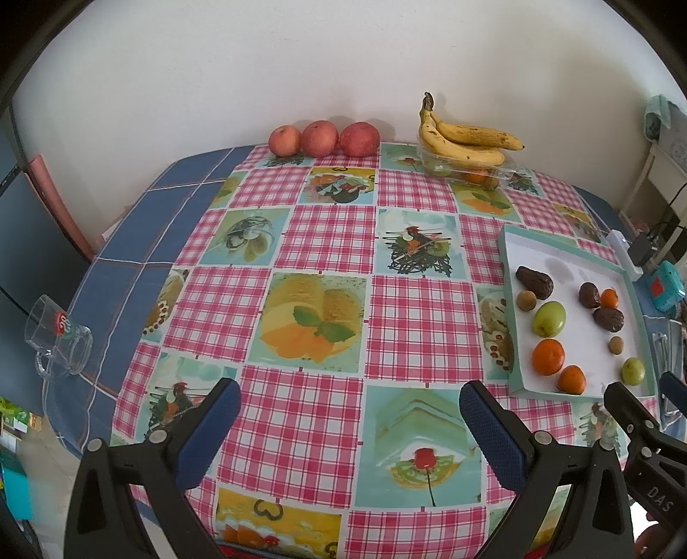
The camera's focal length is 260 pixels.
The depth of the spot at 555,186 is 42.5 centimeters.
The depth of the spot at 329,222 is 35.5 centimeters.
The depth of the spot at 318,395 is 23.1 centimeters.
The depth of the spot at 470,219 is 34.6 centimeters.
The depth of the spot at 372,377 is 24.0 centimeters.
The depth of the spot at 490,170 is 35.5 centimeters.
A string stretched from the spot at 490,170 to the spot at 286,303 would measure 38.6 centimeters.
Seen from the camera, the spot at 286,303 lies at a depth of 28.8 centimeters.
